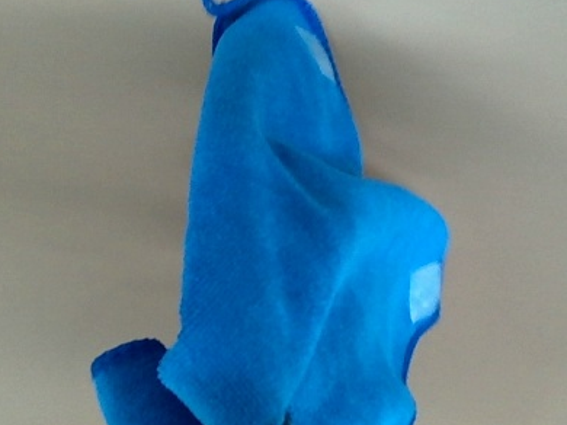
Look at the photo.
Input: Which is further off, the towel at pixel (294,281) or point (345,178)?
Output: point (345,178)
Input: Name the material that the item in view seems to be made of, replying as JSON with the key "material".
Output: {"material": "soft fabric"}
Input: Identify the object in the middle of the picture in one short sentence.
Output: It looks like a crumpled blue cloth or towel.
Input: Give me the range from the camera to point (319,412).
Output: around 17.3cm
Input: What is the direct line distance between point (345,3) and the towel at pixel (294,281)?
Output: around 21.8cm
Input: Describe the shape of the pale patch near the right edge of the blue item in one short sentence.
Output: The pale patch is roughly four-sided.
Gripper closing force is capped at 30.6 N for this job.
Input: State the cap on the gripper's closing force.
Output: 30.6 N
